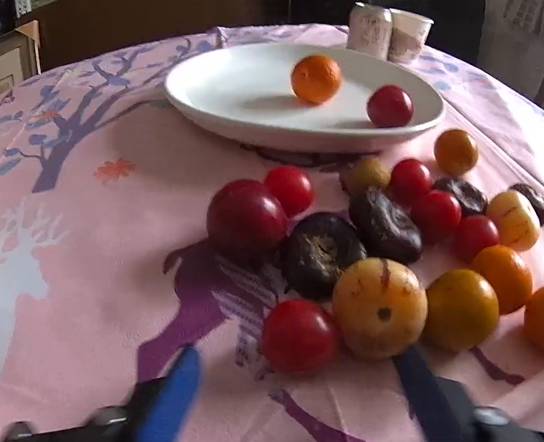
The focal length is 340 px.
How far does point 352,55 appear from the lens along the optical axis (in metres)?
0.372

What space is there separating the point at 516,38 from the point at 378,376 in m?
1.700

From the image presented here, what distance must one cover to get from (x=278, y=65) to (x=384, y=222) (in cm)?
28.7

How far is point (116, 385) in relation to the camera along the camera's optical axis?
0.120 m

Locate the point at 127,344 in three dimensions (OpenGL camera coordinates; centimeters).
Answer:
(-6.6, -5.3, -13.5)

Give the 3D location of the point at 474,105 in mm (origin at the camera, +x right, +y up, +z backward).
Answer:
(255, 157, -363)

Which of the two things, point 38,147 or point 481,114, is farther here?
point 481,114

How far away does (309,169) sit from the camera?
0.230 meters

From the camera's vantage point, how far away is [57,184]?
223 millimetres

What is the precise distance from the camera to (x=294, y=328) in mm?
118

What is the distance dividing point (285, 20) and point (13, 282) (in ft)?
3.966

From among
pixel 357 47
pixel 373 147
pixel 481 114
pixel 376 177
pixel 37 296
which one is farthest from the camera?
pixel 357 47

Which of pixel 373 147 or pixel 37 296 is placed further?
pixel 373 147

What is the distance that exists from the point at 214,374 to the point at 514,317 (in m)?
0.157

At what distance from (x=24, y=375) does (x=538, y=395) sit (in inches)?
9.80

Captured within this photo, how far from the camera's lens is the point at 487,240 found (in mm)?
159

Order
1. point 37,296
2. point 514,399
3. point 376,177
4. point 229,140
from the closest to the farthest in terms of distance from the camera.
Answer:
point 514,399 → point 37,296 → point 376,177 → point 229,140

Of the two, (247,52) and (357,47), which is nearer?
(247,52)

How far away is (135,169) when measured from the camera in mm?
232

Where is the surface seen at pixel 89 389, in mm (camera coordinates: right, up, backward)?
(-81, -69, -117)

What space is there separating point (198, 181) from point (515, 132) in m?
0.352

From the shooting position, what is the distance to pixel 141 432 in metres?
0.063

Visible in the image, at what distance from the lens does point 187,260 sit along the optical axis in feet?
0.565
